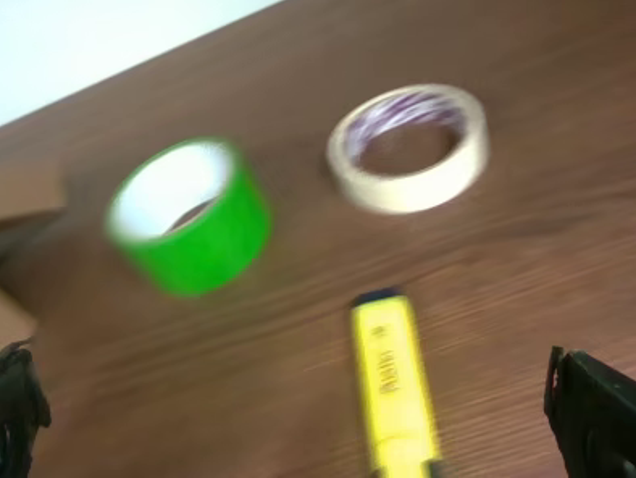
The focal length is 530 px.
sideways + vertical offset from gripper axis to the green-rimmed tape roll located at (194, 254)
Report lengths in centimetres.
6.0 to the left / 8.7 down

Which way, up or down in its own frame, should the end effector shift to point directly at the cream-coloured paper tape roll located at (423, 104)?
down

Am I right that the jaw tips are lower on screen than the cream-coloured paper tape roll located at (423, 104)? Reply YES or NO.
YES.

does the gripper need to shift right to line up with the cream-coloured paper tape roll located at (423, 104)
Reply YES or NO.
YES.

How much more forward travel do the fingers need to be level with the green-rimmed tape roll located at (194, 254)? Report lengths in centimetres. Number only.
18.1

